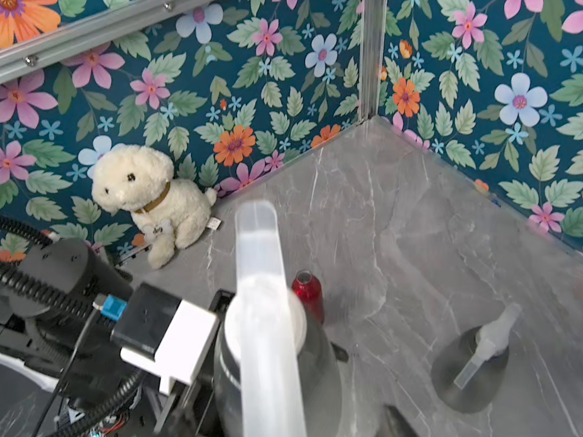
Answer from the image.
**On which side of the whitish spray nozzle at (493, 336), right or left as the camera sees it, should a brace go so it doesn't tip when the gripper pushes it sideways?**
right

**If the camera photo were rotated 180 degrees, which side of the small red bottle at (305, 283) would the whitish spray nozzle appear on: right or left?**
left

